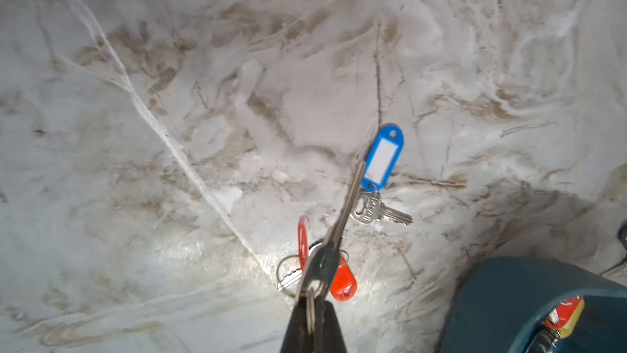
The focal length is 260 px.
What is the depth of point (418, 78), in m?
0.186
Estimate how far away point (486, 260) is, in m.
0.228
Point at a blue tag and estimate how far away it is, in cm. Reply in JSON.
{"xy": [390, 140], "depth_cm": 18.9}
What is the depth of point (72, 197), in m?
0.161
